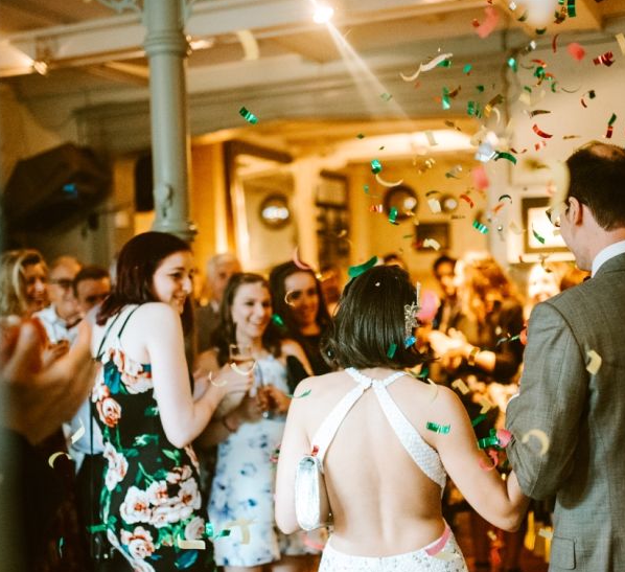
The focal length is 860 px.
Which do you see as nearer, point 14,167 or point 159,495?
point 159,495

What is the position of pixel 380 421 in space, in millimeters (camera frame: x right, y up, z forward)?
(152, -303, 1908)

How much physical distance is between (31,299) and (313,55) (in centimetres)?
472

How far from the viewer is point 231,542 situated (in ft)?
9.90

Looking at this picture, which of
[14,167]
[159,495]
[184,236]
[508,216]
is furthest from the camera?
[14,167]

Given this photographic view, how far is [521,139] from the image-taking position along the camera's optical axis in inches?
281

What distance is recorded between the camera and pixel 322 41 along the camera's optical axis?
25.2 ft

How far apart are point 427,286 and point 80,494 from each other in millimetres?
11026

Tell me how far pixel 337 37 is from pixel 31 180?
348 centimetres

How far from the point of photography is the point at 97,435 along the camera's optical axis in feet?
10.2

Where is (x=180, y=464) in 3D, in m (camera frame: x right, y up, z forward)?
(-0.41, -0.56, 2.67)

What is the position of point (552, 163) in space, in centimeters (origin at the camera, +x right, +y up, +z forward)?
(51, 26, 183)

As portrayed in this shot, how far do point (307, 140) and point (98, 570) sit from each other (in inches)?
377

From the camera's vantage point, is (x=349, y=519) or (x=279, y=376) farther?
(x=279, y=376)

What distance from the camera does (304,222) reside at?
1252 centimetres

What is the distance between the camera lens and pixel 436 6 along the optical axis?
20.2 feet

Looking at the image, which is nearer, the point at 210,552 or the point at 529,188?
the point at 210,552

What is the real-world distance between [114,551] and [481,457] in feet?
4.94

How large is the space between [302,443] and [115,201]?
8.01 m

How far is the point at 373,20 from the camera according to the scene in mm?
6419

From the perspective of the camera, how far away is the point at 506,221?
283 inches

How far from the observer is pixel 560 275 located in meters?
4.61

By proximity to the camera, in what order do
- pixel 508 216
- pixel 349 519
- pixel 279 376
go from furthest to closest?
1. pixel 508 216
2. pixel 279 376
3. pixel 349 519
